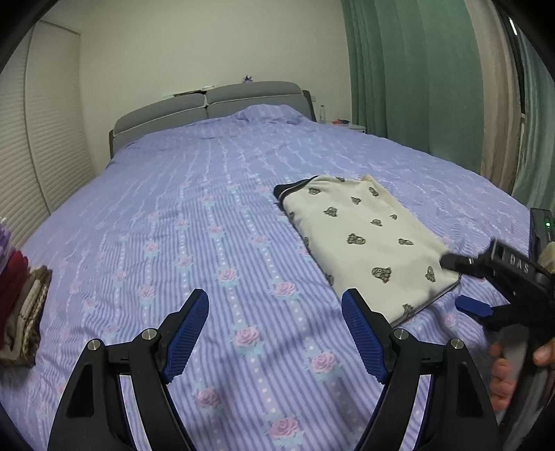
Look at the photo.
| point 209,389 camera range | 137 mm |
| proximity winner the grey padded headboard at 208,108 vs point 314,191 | point 314,191 |
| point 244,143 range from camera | 773 mm |
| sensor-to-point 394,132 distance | 1532 mm |
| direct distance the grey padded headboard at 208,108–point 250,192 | 1610 mm |
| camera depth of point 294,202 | 313 mm |
